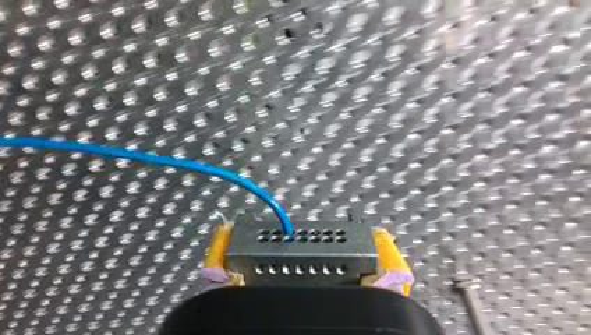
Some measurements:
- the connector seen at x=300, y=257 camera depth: 0.114m
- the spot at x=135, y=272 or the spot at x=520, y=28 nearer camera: the spot at x=520, y=28
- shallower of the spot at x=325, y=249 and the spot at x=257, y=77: the spot at x=325, y=249
